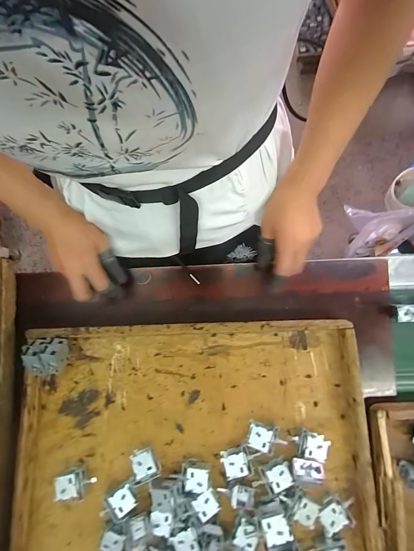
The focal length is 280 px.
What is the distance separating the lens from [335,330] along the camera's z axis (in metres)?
0.434

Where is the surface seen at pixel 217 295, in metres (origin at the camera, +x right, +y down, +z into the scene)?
(0.017, 0.032, 0.453)

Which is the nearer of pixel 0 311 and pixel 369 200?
pixel 0 311

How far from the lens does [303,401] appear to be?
0.415m

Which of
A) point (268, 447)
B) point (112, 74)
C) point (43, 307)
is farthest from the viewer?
point (43, 307)

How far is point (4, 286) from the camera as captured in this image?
0.430 m

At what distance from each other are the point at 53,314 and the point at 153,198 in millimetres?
291

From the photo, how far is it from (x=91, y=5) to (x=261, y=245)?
0.324m

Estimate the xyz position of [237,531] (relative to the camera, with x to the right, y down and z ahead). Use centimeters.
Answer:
(4.1, 34.0, 36.6)

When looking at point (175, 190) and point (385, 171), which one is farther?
point (385, 171)

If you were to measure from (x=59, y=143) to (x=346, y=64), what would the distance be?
28.5 centimetres

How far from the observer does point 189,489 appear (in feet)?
1.235

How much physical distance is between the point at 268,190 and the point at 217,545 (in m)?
0.475

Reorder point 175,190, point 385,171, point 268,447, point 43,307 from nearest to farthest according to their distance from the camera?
point 175,190 → point 268,447 → point 43,307 → point 385,171

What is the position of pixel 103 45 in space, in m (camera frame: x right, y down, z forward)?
(-0.053, -0.118, 0.141)

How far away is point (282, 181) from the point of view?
14.79 inches

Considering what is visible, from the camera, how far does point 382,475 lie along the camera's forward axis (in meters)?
0.399

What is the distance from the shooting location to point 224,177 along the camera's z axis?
13.46 inches

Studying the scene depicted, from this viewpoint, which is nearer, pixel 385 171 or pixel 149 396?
pixel 149 396

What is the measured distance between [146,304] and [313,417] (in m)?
0.313

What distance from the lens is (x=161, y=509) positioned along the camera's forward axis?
14.59 inches

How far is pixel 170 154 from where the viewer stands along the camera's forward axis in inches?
8.87

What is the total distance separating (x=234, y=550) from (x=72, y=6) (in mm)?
552
